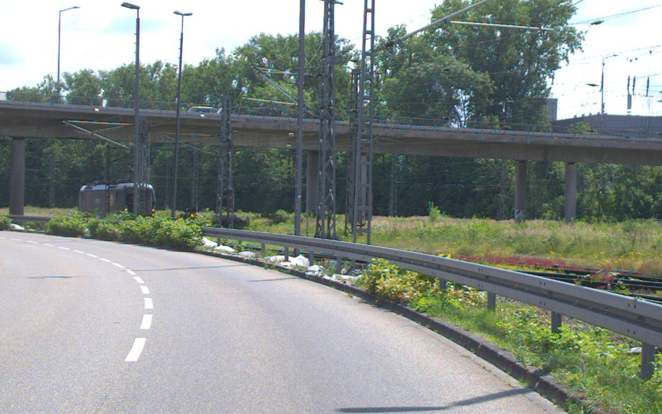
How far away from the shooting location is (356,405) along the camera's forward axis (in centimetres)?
1346

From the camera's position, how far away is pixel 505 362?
55.9ft

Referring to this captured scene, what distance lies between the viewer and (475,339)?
1945cm

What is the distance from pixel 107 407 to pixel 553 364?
4.19 metres

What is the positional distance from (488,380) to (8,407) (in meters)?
4.33

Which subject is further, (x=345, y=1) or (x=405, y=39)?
(x=345, y=1)

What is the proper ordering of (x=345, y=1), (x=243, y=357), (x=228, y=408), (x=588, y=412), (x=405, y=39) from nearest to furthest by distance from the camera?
(x=588, y=412) → (x=228, y=408) → (x=243, y=357) → (x=405, y=39) → (x=345, y=1)

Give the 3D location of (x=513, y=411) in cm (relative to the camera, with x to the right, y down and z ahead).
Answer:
(137, 152, 1304)

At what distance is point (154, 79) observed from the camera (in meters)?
76.6

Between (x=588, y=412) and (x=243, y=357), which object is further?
(x=243, y=357)

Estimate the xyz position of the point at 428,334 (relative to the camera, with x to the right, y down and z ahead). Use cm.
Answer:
(115, 149, 2045)

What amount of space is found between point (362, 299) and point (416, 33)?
1339 cm

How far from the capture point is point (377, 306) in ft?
85.2

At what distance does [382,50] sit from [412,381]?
2534 cm

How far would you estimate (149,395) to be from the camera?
1432 centimetres

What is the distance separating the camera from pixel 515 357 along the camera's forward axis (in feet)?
54.3

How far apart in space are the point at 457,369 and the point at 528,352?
821 millimetres

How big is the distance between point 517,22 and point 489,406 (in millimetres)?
28375

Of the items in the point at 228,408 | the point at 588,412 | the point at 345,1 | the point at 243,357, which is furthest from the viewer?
the point at 345,1

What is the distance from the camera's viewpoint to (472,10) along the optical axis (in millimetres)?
40628

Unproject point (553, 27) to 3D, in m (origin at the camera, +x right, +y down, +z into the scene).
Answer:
(5.28, -4.24, 41.42)

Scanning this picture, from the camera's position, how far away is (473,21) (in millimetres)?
40820

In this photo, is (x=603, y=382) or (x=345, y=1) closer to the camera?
(x=603, y=382)
